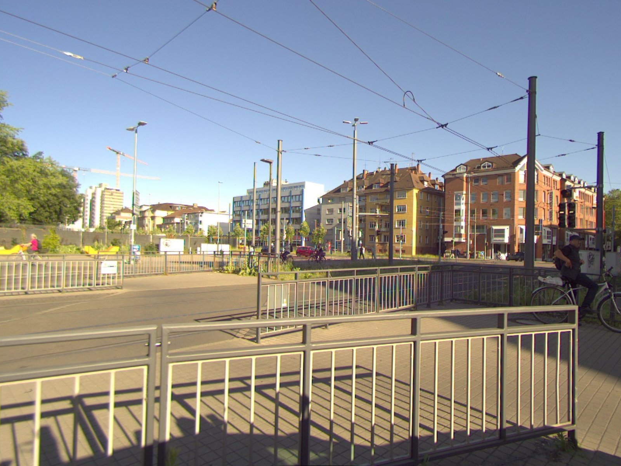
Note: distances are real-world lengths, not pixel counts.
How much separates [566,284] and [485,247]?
244ft

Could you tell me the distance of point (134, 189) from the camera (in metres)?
25.6

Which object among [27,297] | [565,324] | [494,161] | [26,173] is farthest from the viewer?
[494,161]

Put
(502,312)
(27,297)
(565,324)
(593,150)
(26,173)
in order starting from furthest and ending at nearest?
(26,173) > (593,150) > (27,297) > (502,312) > (565,324)

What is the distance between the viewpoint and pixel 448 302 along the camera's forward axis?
366 inches

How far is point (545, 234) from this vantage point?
73.1 m

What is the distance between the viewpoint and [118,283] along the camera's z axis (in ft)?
38.5

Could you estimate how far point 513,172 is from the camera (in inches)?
2844

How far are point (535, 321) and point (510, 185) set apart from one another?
2924 inches

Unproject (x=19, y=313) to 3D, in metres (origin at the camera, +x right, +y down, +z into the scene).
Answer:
(-5.38, 1.44, 7.25)

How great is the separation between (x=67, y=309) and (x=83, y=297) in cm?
175

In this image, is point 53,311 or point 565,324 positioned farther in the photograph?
point 53,311

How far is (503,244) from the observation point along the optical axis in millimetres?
74710

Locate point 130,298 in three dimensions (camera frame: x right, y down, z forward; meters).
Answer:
(-4.29, 1.51, 9.25)

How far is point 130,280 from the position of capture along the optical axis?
41.8ft

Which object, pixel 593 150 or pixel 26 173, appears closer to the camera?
pixel 593 150

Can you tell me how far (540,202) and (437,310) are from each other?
7762 cm

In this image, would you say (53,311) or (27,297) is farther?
(27,297)

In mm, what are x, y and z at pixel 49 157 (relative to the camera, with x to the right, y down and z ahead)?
(-33170, -9195, 49809)

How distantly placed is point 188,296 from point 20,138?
5485 centimetres

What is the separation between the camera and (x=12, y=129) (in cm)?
5065

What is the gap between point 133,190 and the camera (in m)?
25.6

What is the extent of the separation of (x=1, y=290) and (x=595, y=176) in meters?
21.6
